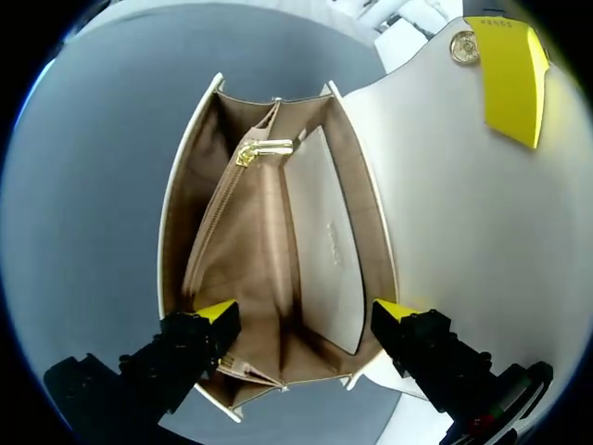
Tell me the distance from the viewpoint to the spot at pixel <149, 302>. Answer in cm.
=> roughly 13.7 cm
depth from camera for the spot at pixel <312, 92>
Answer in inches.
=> roughly 9.4 in
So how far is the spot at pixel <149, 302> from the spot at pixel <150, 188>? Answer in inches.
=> roughly 4.4 in
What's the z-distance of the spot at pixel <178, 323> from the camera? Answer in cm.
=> roughly 6.3 cm
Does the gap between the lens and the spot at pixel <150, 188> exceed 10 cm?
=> yep
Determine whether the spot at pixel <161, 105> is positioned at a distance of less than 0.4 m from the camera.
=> yep
